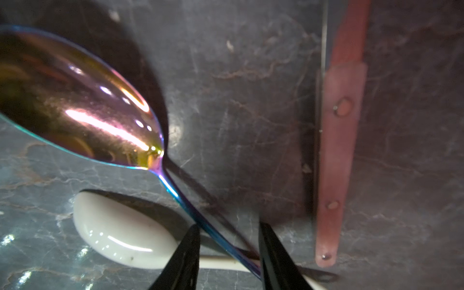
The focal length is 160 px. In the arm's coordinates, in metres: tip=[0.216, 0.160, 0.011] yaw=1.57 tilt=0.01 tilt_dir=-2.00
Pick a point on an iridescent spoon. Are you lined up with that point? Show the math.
Iridescent spoon: at (83, 105)
Going straight down, the gripper lands at: (230, 227)
Gap right in the image ≈ -0.055 m
Gap up in the image ≈ 0.072 m
Image right, in the arm's axes = (cos(yaw), sin(yaw)) = (cos(1.57), sin(1.57)) = (0.001, 1.000)
Image up, in the arm's axes = (-sin(yaw), cos(yaw)) = (-1.000, 0.001)
Move = gap right * image right + gap up * image up = -0.055 * (0.001, 1.000) + 0.072 * (-1.000, 0.001) = (-0.072, -0.055) m
Target = tip + move = (0.216, 0.160) + (-0.072, -0.055) = (0.144, 0.105) m
Distance to move = sqrt((-0.072)^2 + (-0.055)^2) = 0.091 m
Lined up (within 0.02 m)? 0.091 >= 0.02, so no
